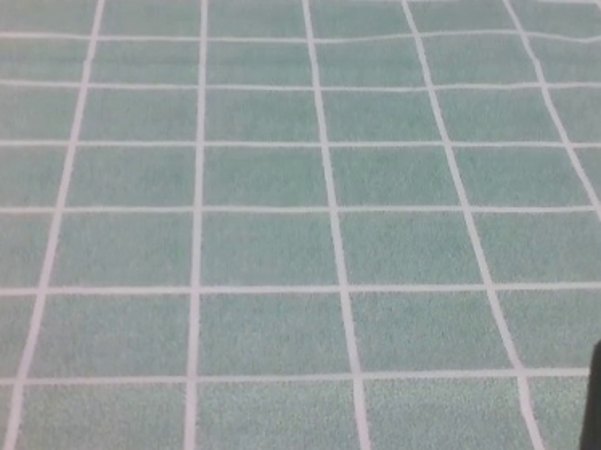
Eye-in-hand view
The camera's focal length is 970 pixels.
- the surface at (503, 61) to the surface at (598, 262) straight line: 12.4 cm
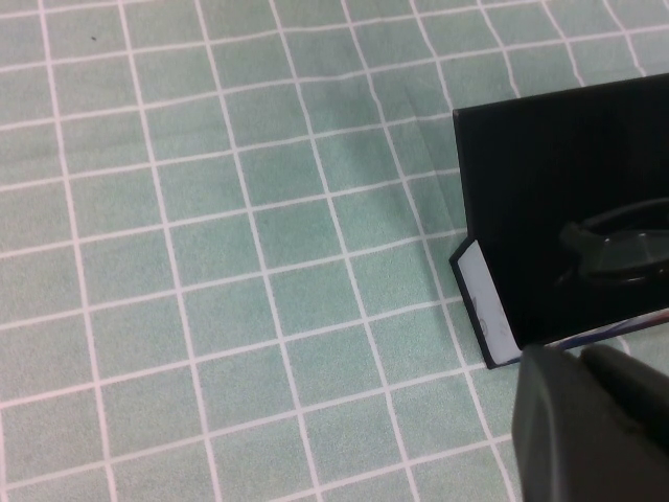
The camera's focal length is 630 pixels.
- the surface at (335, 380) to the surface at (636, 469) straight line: 25.7 cm
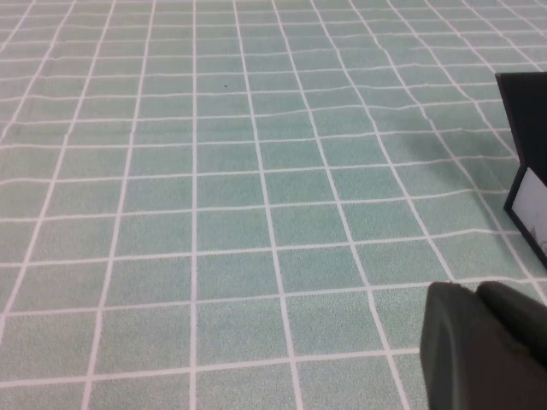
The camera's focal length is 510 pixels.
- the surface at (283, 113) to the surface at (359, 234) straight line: 15.0 cm
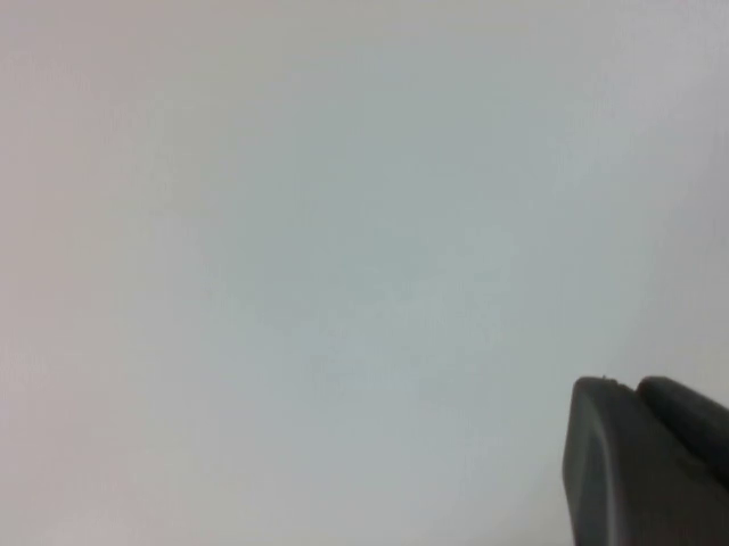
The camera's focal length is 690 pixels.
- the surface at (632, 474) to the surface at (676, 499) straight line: 0.6 cm
